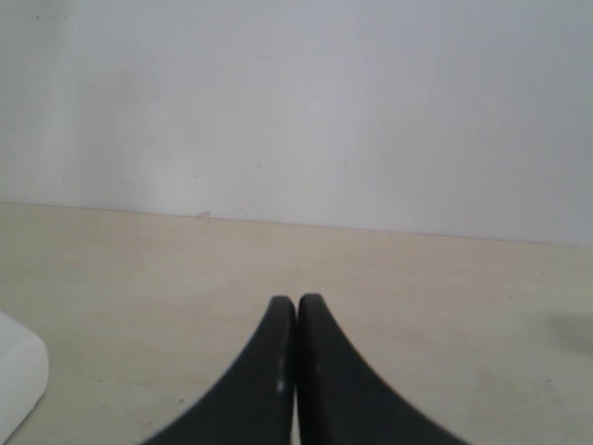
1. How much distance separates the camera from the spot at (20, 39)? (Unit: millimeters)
652
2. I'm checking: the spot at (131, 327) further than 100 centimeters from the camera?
no
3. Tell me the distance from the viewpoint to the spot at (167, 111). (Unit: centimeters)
67.7
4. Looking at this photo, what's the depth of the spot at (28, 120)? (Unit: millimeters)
705
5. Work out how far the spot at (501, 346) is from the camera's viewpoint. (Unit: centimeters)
48.9
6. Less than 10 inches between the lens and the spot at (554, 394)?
no
